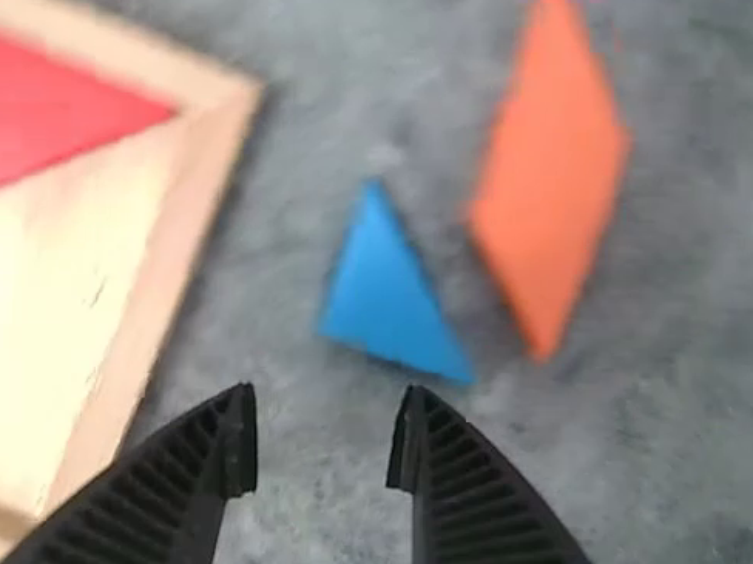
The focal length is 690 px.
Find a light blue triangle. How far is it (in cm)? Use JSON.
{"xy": [386, 290], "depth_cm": 14.3}
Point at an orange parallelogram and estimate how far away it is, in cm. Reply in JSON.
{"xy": [551, 170], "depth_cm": 13.8}
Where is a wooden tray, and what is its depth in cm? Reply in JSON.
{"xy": [178, 238], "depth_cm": 13.9}
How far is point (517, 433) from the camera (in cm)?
15.9
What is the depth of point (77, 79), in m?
0.134
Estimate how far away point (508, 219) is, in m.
0.139
